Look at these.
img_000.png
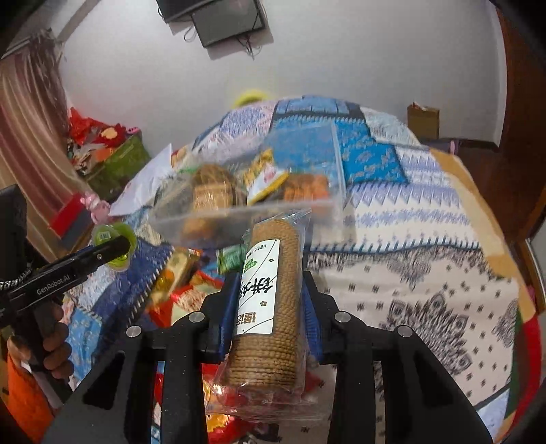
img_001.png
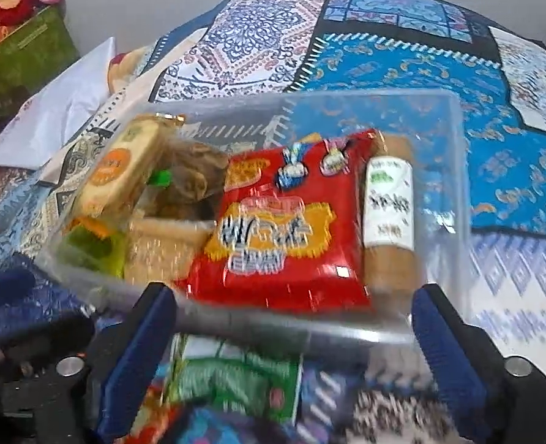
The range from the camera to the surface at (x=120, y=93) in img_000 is 1119 mm.
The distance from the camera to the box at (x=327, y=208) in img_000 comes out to 188 mm.
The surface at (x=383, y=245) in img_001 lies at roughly 168 mm from the camera.
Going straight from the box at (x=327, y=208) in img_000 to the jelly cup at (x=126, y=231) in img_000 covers 199 mm.
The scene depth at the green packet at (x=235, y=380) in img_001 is 194 mm.
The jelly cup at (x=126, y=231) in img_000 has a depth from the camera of 179 mm.
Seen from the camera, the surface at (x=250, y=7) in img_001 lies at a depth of 455 mm.
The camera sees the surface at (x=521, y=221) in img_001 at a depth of 220 mm.
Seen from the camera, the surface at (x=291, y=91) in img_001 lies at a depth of 347 mm.
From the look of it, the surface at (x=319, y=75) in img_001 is 374 mm from the camera.
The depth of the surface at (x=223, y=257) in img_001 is 169 mm.
